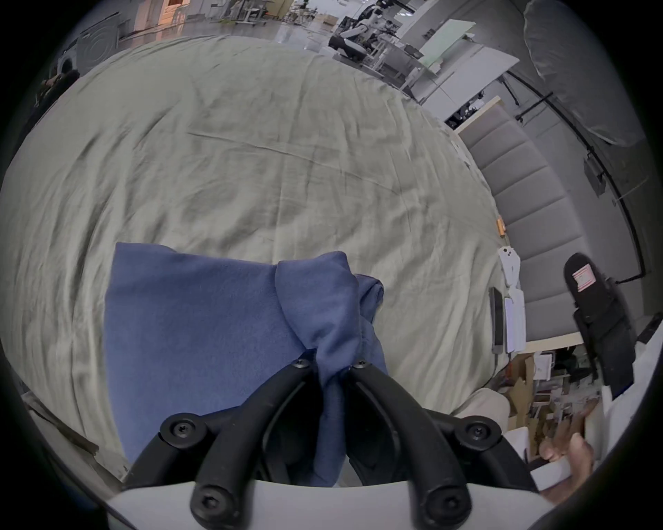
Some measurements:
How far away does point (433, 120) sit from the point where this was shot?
Point (433, 120) sits 0.685 m from the camera.
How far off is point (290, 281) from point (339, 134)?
Point (290, 281) lies at a distance from point (339, 134) of about 0.283 m.
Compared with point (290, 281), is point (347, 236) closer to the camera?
No
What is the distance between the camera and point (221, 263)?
The distance from the camera to point (221, 263) is 0.144 m.
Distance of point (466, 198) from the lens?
From the viewpoint of this photo, point (466, 198) is 0.475 m away.
